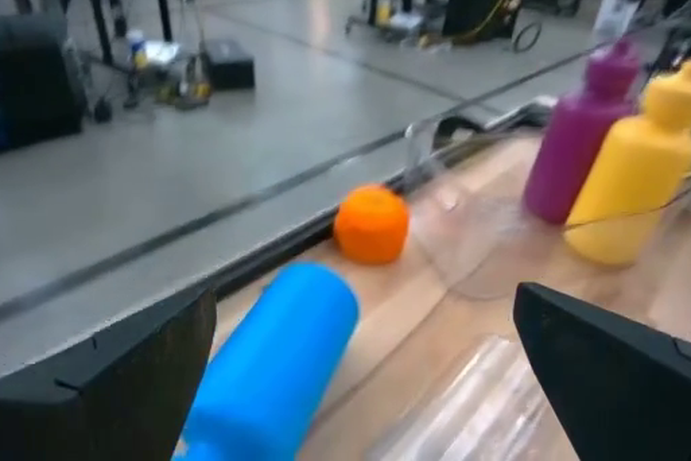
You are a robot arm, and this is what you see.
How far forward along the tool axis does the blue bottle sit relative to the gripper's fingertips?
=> around 4.8 inches
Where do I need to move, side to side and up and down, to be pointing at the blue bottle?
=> left by 1.6 inches / down by 4.2 inches
